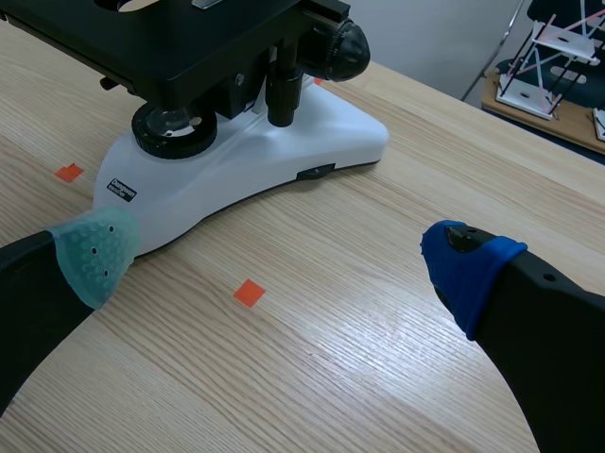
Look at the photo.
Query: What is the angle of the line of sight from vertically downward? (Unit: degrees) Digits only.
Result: 35
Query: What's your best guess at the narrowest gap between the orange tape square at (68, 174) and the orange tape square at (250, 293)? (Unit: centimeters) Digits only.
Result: 19.6
